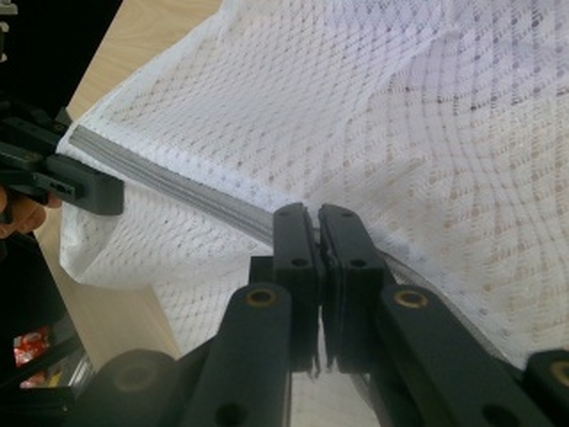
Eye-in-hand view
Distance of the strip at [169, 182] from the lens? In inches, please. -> 6.0 in or so.
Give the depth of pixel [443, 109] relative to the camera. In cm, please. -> The depth is 15.0 cm.
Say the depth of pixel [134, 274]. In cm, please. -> The camera is 18.8 cm from pixel [134, 274].
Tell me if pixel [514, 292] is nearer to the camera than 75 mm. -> Nope
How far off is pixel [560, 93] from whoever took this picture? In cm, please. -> Approximately 12.8 cm.
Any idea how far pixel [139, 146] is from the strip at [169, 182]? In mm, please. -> It comes to 27 mm.
